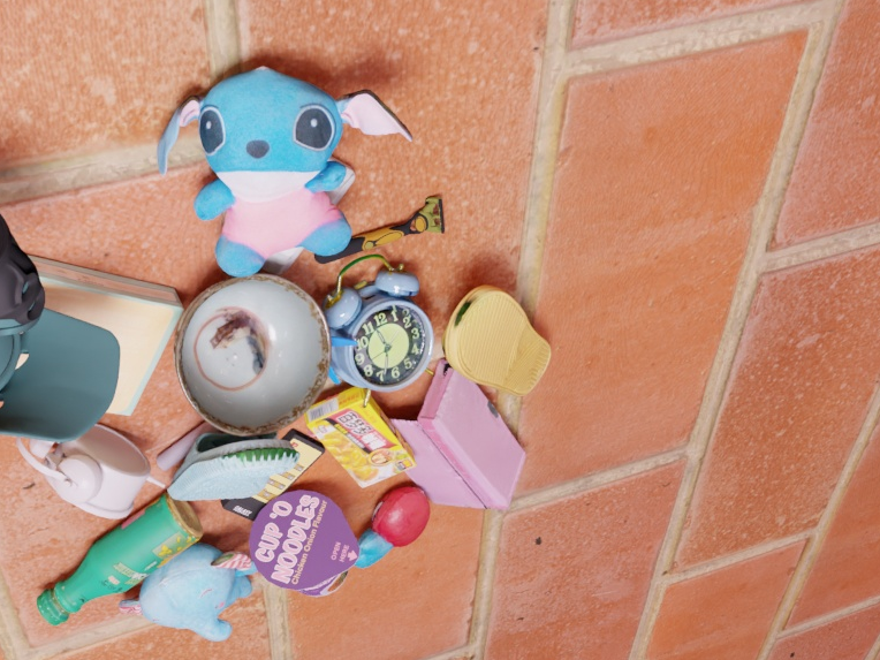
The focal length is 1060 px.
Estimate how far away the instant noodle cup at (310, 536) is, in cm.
130.7
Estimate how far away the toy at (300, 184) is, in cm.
95.0
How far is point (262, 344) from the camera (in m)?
1.014
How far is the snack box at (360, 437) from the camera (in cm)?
123.0
